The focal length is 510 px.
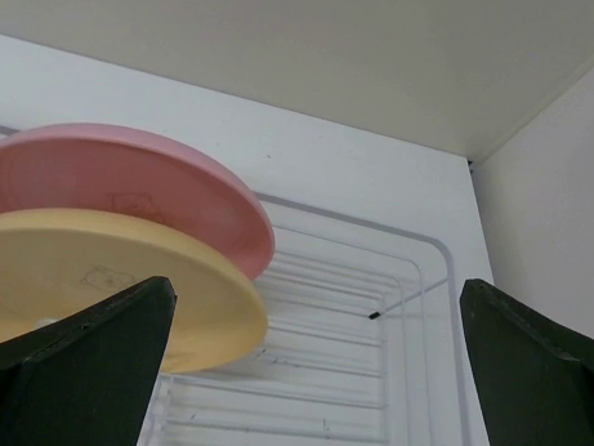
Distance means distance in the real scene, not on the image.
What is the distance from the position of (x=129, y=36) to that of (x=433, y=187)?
0.387 meters

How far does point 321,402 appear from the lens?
45.0 centimetres

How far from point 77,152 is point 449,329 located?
410mm

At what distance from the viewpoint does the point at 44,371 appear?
0.303 feet

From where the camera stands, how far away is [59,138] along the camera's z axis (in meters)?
0.273

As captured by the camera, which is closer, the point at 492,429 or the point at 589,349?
the point at 589,349

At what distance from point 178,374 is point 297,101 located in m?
0.333

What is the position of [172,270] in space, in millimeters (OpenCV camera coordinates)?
(-68, 26, 283)

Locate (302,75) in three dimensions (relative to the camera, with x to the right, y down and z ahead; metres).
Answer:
(0.006, -0.163, 0.560)

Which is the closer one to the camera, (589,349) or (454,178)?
(589,349)

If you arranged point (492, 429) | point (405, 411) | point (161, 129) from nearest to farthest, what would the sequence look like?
point (492, 429) → point (405, 411) → point (161, 129)

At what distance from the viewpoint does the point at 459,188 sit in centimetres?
65.0

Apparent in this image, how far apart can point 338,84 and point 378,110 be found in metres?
0.066

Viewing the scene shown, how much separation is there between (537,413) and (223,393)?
14.56 inches

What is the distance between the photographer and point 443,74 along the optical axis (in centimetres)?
55.7

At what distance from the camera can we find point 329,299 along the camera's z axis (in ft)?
1.650

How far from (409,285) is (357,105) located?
0.221 meters

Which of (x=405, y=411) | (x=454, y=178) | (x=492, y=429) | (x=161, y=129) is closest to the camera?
(x=492, y=429)

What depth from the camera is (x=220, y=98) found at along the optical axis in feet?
1.896

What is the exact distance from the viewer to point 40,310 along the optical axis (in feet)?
1.115

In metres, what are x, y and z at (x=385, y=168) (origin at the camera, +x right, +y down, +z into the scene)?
(0.110, -0.068, 0.619)

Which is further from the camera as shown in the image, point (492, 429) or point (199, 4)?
point (199, 4)

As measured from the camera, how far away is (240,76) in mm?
562
